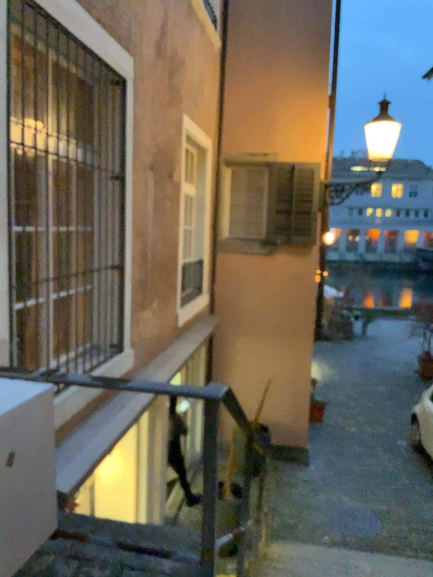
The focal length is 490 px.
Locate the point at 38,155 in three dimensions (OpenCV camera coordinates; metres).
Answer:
(-0.92, -0.66, 2.54)

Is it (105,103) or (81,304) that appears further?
(105,103)

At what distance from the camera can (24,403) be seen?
1.13m

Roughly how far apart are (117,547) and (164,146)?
3743 millimetres

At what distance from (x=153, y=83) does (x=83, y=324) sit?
92.6 inches

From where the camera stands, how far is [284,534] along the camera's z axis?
4.23 m

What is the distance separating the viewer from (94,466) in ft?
9.23

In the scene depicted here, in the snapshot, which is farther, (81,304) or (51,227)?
(81,304)

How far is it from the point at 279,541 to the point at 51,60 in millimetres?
3990

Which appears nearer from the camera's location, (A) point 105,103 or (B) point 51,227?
(B) point 51,227

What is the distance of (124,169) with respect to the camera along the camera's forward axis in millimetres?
3812

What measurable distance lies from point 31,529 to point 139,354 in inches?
130

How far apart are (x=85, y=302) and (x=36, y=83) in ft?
4.55

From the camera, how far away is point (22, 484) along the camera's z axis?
1124 millimetres

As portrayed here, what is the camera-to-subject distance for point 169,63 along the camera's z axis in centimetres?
470

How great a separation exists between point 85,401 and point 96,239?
1.13 meters

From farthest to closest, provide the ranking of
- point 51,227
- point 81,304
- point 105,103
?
point 105,103, point 81,304, point 51,227

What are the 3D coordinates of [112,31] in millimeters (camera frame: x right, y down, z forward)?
(-715, -1744, 3389)

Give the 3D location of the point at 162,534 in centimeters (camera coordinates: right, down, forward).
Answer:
(-22, 105, 202)

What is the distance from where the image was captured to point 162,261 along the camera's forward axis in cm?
496

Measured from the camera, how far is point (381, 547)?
402 cm

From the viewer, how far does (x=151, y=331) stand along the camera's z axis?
473 cm

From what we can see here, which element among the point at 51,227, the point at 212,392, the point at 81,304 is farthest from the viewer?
the point at 81,304
